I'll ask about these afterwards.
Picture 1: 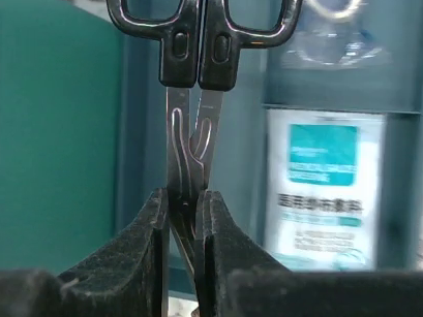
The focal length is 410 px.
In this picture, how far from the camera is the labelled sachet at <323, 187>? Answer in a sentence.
The depth of the labelled sachet at <323, 187> is 21.7 centimeters.
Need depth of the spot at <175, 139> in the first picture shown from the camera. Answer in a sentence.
The z-distance from the camera to the spot at <175, 139> in the first picture shown is 14.1 centimeters.
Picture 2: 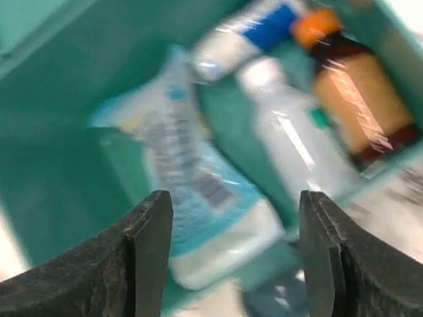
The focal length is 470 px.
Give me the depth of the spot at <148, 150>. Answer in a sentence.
The depth at the spot at <148, 150> is 34.0 centimeters.
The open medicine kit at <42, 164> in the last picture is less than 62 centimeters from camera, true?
Yep
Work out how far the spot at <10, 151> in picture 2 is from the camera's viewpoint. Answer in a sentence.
The depth at the spot at <10, 151> in picture 2 is 27.8 centimeters.
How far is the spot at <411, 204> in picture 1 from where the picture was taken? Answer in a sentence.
The spot at <411, 204> in picture 1 sits 19.5 centimeters from the camera.
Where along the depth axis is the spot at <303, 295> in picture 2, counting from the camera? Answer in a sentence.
The distance between the lens and the spot at <303, 295> in picture 2 is 21.5 centimeters.
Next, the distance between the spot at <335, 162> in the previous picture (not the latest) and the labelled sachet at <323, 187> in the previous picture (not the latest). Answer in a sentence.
Between the spot at <335, 162> in the previous picture (not the latest) and the labelled sachet at <323, 187> in the previous picture (not the latest), the distance is 1.5 centimeters.
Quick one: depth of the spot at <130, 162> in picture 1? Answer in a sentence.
Looking through the camera, the spot at <130, 162> in picture 1 is about 23.2 centimeters away.
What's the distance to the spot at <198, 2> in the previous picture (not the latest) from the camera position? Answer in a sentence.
The estimated depth of the spot at <198, 2> in the previous picture (not the latest) from the camera is 12.8 centimeters.
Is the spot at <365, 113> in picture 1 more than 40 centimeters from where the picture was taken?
Nope
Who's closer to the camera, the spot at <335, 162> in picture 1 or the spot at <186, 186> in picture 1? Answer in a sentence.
The nearer to the camera, of the spot at <335, 162> in picture 1 and the spot at <186, 186> in picture 1, is the spot at <186, 186> in picture 1.
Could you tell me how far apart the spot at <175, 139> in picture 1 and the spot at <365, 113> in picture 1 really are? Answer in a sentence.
The Euclidean distance from the spot at <175, 139> in picture 1 to the spot at <365, 113> in picture 1 measures 11.7 centimeters.
